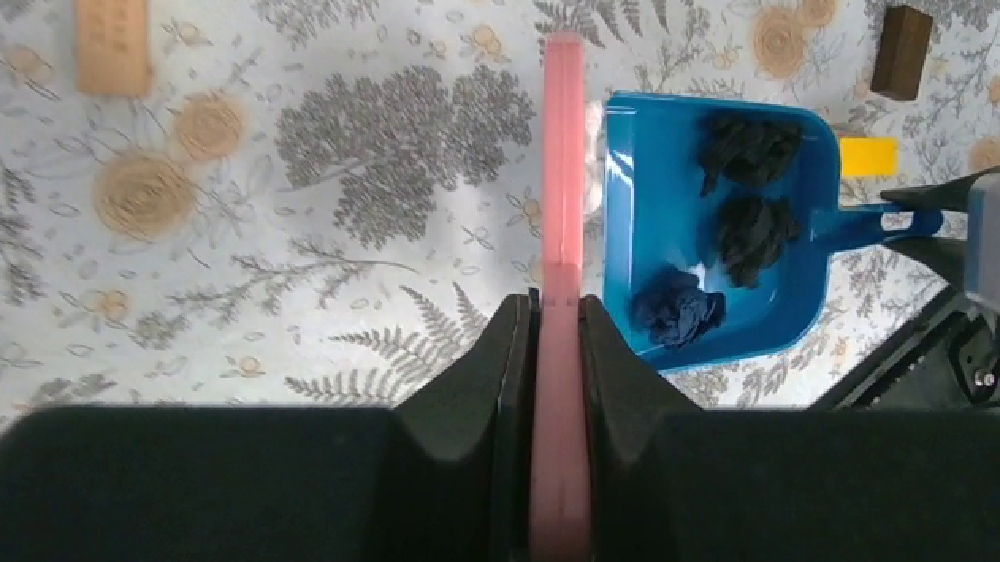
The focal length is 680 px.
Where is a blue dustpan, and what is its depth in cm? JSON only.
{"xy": [660, 214], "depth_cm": 30.5}
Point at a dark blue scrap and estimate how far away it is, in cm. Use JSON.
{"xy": [679, 311], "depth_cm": 30.2}
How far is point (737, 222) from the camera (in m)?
0.312
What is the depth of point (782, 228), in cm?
31.5
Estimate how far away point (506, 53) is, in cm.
36.7
